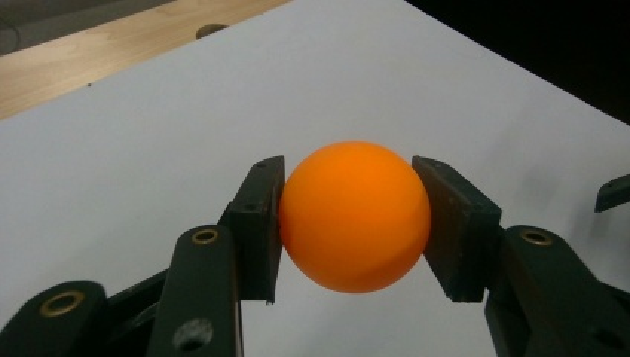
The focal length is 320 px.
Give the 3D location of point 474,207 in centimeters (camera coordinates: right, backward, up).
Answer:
(3.7, -7.3, -0.7)

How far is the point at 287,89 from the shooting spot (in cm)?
30.9

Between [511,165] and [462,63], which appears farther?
[462,63]

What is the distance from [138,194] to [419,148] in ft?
0.771

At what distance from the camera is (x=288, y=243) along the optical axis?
8.7cm

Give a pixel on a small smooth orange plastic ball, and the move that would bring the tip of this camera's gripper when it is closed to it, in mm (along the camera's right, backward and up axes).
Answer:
(354, 216), offset (-1, 34, -3)

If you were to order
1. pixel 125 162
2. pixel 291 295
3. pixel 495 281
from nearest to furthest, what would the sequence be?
pixel 495 281 < pixel 291 295 < pixel 125 162

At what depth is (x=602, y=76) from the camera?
50.8cm

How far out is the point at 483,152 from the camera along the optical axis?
308 millimetres

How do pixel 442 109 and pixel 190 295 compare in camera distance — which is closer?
pixel 190 295

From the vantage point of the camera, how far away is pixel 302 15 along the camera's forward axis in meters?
0.388

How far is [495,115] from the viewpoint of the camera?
0.344 metres

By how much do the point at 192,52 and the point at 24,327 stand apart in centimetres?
31.1

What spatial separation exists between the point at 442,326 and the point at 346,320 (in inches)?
2.51

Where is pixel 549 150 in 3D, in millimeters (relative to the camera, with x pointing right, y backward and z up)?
(241, -326, 27)

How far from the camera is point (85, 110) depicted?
255 mm

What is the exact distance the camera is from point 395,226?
80 mm

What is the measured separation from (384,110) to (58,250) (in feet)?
0.913
